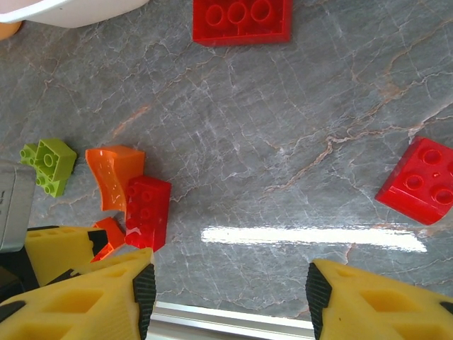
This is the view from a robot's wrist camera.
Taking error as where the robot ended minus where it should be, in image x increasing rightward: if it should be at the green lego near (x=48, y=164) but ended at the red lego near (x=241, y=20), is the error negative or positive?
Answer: positive
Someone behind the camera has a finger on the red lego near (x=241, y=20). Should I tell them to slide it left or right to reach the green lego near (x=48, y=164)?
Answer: left
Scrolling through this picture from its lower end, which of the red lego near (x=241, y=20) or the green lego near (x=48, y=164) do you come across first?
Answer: the green lego
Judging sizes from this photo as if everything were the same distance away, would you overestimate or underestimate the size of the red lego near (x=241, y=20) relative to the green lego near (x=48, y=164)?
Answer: overestimate
